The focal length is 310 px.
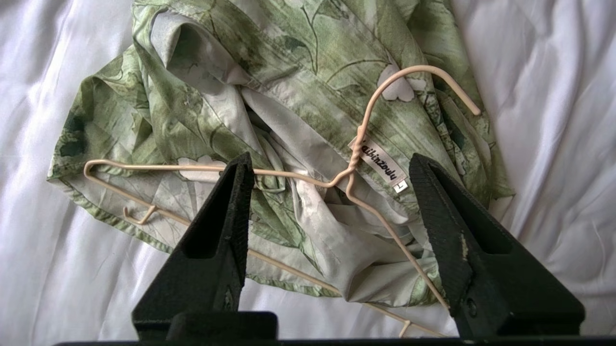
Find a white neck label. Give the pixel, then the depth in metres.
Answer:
(382, 166), 0.239 metres

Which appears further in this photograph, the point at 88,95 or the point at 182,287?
the point at 88,95

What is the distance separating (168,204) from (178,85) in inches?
4.74

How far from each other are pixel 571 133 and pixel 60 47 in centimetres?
46.6

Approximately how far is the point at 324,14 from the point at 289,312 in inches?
10.87

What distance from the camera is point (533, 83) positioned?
0.919ft

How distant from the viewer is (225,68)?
208mm

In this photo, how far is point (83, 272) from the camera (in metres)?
0.30

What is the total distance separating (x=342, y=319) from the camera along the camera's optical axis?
1.055 ft

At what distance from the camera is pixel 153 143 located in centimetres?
27.3

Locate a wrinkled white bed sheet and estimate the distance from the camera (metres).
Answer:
(553,119), 0.286 metres

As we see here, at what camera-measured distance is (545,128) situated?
0.29 meters

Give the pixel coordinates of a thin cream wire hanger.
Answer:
(356,158)

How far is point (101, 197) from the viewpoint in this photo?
286mm

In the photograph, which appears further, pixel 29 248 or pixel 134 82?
pixel 29 248

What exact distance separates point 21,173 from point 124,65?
143mm

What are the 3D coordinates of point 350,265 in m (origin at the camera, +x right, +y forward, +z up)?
(0.033, 0.252, -0.073)

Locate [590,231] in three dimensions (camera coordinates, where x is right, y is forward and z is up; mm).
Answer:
(288, 313, -58)

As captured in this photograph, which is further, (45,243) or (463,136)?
(45,243)

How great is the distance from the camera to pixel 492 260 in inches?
2.77
